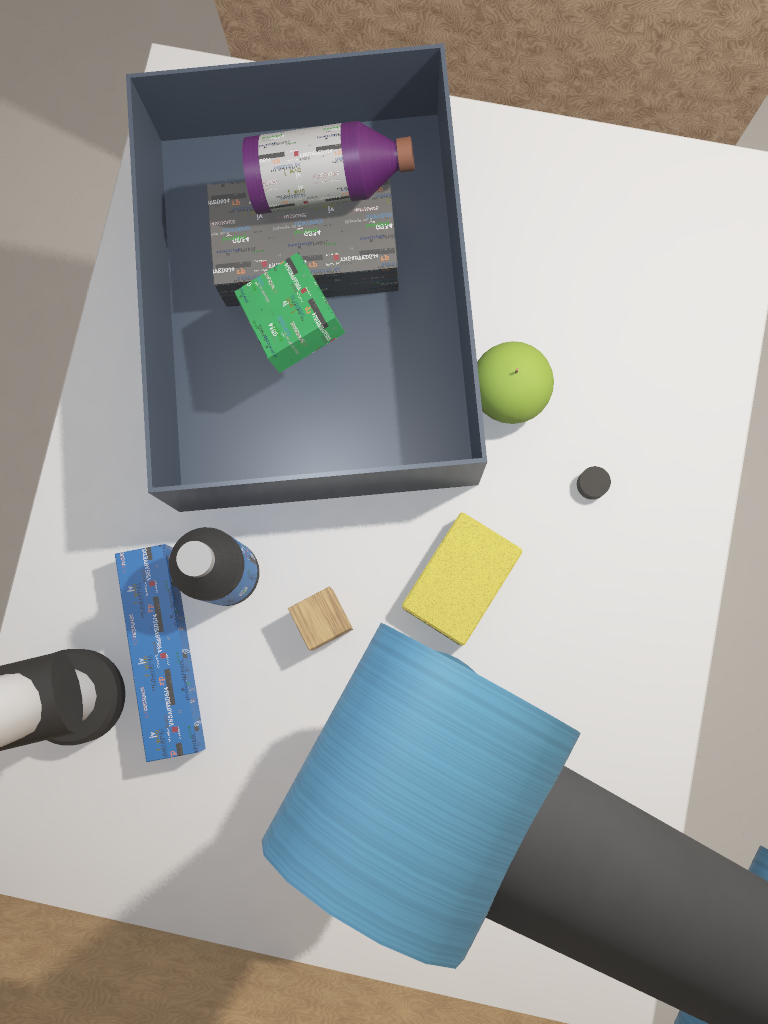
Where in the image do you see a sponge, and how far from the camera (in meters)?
[462, 579], 0.953 meters

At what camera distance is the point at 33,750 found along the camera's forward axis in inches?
38.25

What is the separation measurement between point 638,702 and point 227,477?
458 mm

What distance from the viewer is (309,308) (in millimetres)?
907

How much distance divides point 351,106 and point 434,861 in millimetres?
830

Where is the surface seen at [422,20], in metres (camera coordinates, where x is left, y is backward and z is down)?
(-0.048, -1.237, -0.608)

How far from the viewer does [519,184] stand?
1040 mm

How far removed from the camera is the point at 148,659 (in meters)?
0.94

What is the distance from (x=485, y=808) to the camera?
0.41 m

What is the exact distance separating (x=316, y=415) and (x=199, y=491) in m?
0.17

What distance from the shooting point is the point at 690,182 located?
1035 mm

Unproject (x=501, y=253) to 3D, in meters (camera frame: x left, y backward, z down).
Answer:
(-0.121, -1.030, -0.266)

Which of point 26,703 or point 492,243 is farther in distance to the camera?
point 492,243

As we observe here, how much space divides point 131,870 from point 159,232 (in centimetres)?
62.5

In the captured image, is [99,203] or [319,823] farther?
[99,203]

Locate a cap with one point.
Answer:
[593, 482]

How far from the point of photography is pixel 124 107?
82.37 inches

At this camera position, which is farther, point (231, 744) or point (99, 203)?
point (99, 203)

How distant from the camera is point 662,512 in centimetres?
98.7
